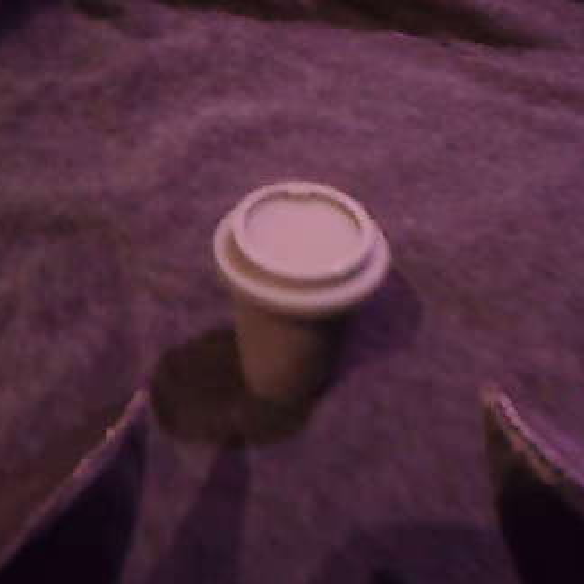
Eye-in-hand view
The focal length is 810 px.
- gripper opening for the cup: 3.1 centimetres
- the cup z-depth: 16.1 centimetres
